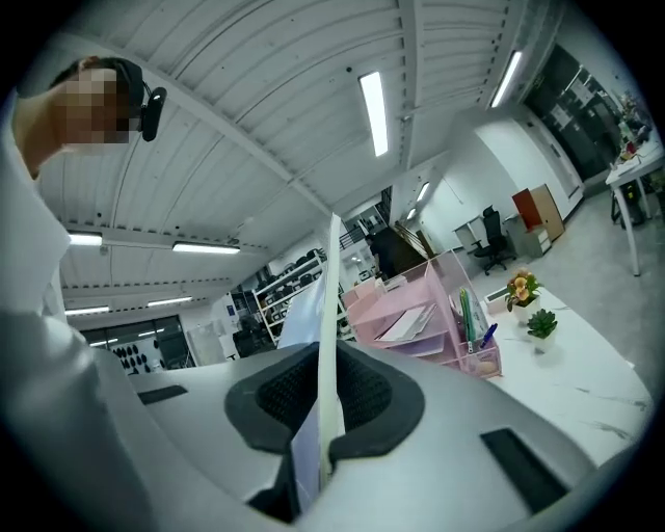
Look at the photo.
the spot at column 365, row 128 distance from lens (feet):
6.0
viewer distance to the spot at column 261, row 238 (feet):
11.4
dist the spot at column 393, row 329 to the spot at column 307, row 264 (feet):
9.6
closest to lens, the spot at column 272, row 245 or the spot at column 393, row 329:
spot at column 393, row 329
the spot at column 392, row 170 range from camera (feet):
10.1
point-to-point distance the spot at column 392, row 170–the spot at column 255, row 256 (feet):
13.3
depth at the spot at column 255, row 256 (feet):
13.4
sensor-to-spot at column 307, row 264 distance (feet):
10.7
